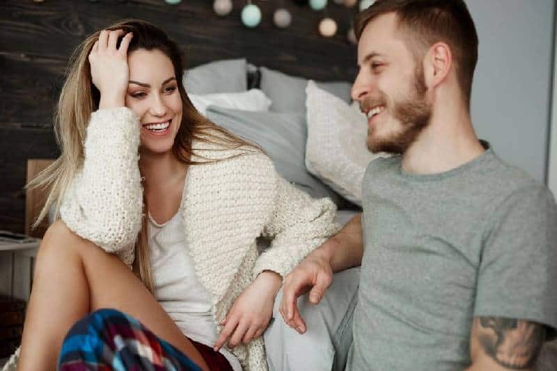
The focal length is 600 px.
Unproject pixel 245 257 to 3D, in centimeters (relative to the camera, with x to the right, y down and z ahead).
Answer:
(-7, 16, 135)

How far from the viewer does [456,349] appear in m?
0.86

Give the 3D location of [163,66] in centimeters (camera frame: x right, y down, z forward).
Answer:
(-26, -27, 135)

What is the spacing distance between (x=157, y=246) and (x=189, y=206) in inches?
5.1

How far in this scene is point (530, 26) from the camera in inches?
117

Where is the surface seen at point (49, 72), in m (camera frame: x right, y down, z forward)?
(-0.87, -0.43, 2.29)

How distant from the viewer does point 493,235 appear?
793mm

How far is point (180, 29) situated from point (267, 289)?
165 centimetres

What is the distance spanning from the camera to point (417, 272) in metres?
0.89

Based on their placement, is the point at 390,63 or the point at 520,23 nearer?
the point at 390,63

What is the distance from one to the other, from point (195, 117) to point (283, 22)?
1397 mm

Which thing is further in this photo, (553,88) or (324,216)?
(553,88)

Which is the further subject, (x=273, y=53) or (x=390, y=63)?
(x=273, y=53)

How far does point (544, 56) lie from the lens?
9.89 feet

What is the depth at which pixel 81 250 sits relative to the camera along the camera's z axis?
113cm

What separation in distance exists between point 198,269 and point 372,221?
16.9 inches

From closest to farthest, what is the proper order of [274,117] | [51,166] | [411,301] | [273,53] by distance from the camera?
[411,301] < [51,166] < [274,117] < [273,53]

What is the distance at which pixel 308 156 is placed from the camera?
205 centimetres

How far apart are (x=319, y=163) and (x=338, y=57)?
1.13m

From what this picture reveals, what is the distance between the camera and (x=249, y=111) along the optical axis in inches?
83.6

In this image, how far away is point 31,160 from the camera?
225cm

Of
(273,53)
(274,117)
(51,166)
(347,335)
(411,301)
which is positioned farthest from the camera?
(273,53)

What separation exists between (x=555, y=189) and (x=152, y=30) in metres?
2.40
